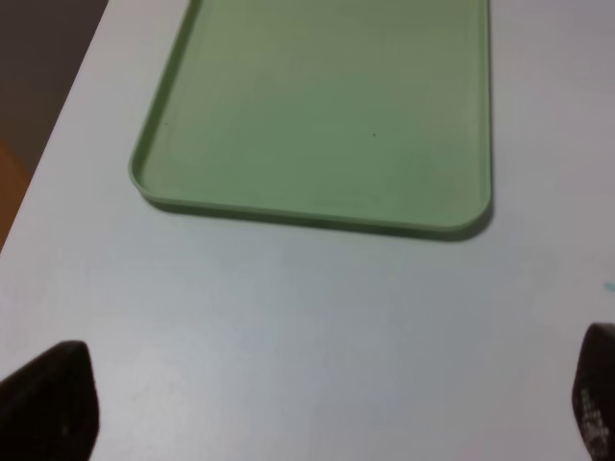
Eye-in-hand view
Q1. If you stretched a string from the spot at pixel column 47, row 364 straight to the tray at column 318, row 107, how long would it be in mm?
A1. 401 mm

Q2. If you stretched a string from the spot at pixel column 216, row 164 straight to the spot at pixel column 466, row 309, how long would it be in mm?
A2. 211 mm

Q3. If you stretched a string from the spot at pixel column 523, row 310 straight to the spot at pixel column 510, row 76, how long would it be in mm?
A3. 213 mm

